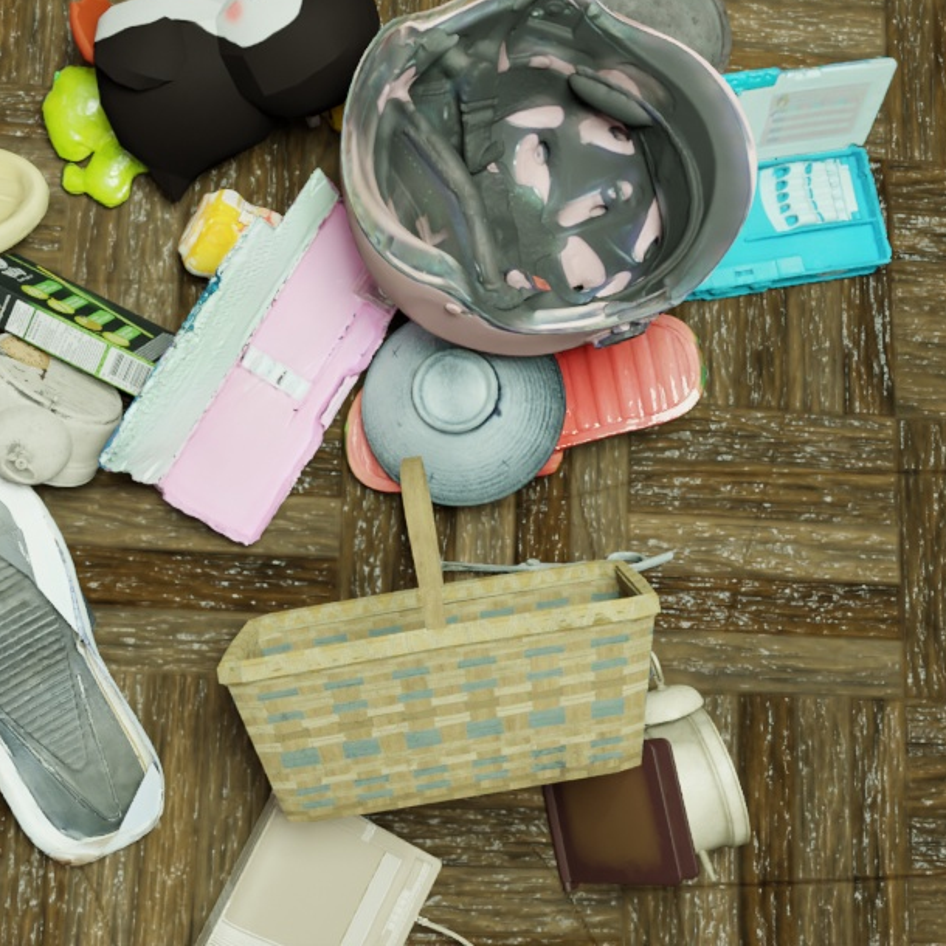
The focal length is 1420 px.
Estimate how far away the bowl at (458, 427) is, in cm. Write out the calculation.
Edge pixels: (353, 403), (565, 403)
Real size ≈ 13.7 cm
Size in pixels = 565 - 353 = 212 px
Distance = focal length × real size / size in pixels = 1420 × 13.7 / 212 = 91.8 cm
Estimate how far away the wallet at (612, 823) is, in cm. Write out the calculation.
Edge pixels: (644, 741), (680, 884)
Real size ≈ 9.4 cm
Size in pixels = √((680 - 644)² + (884 - 741)²) = 147 px
Distance = focal length × real size / size in pixels = 1420 × 9.4 / 147 = 90.8 cm
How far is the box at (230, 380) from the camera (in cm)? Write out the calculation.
Edge pixels: (346, 209), (163, 498)
Real size ≈ 22.0 cm
Size in pixels = √((346 - 163)² + (498 - 209)²) = 342 px
Distance = focal length × real size / size in pixels = 1420 × 22.0 / 342 = 91.3 cm
